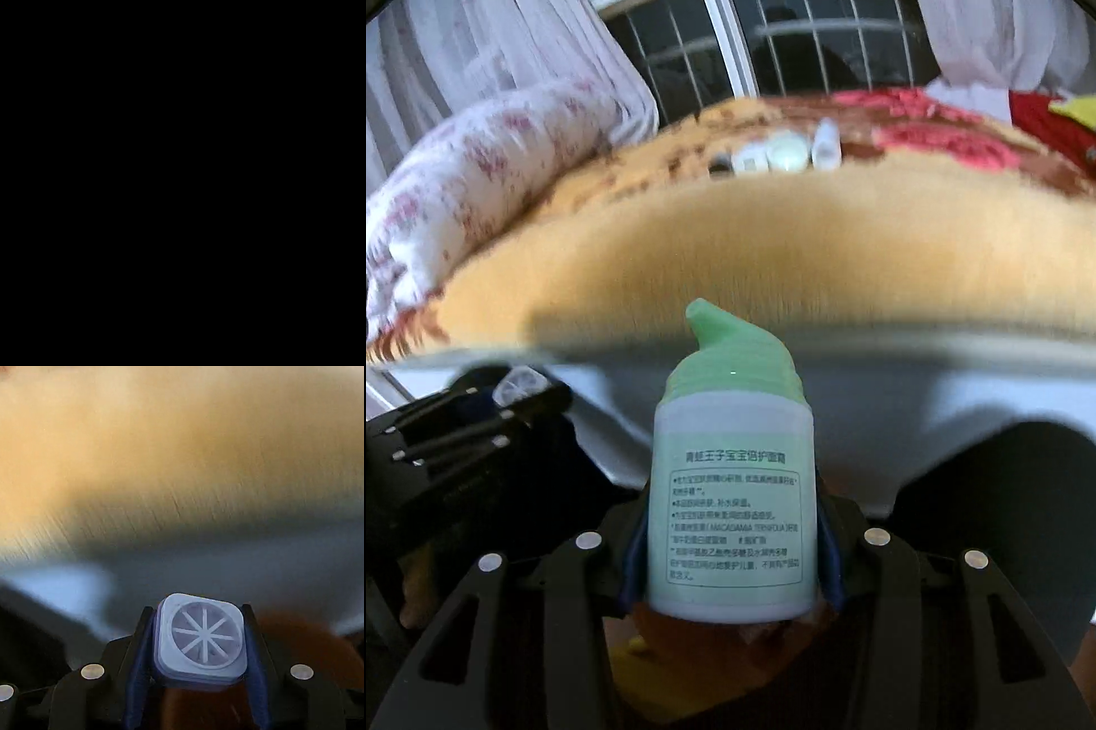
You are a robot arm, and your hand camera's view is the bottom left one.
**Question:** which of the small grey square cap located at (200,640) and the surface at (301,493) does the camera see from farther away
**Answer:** The surface at (301,493) lies farther out.

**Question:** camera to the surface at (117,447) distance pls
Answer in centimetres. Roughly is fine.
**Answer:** Somewhere near 13 centimetres.

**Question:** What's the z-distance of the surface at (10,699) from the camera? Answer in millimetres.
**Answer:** The camera is 67 millimetres from the surface at (10,699).

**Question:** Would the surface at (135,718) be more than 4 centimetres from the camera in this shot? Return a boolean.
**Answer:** True

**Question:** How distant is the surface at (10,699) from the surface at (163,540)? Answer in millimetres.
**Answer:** approx 104 millimetres

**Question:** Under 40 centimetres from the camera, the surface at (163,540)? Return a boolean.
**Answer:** True

